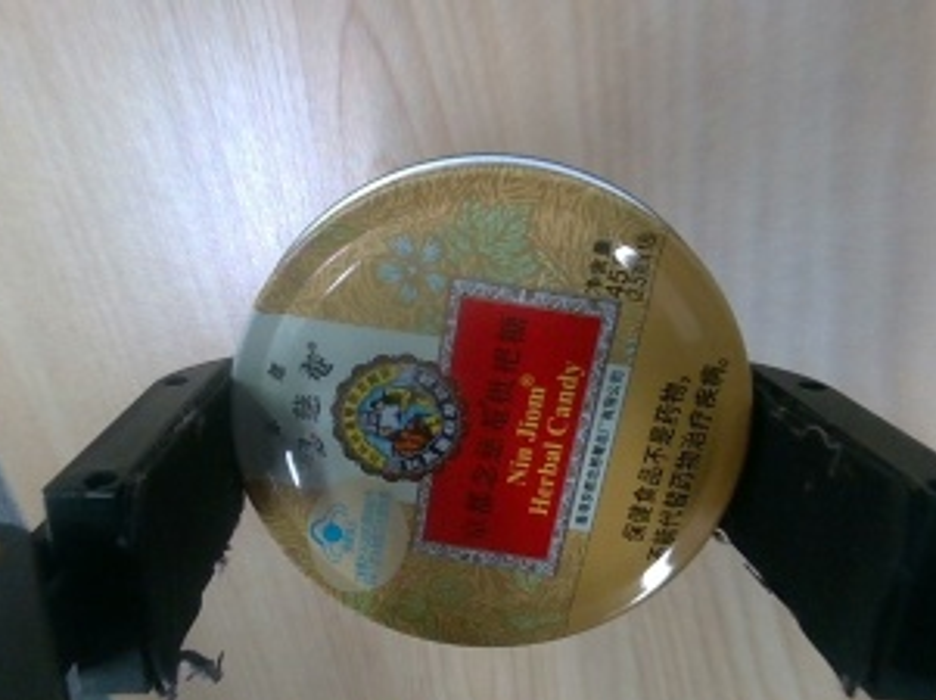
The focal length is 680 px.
Set the gripper width for the round tin at <492, 387>: how wide is it (cm)?
6.6
How far off is the round tin at <492, 387> from whoever took this picture (cm)?
8.5
